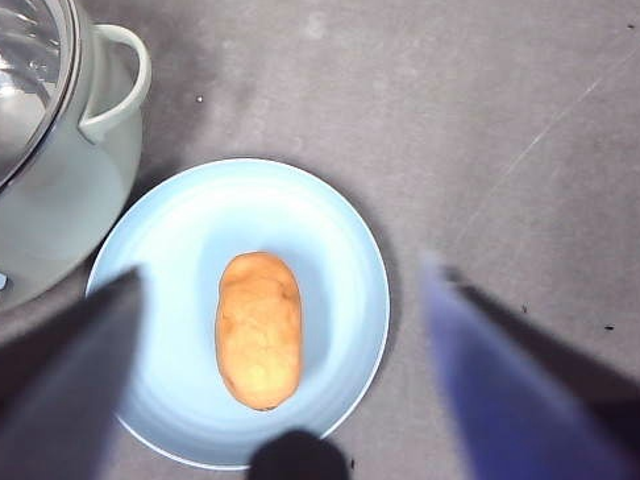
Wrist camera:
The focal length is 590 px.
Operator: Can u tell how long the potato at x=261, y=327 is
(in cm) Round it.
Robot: 9 cm
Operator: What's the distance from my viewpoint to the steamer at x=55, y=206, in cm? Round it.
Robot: 34 cm
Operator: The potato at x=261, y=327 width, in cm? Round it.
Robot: 5 cm
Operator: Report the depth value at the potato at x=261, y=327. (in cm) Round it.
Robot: 35 cm
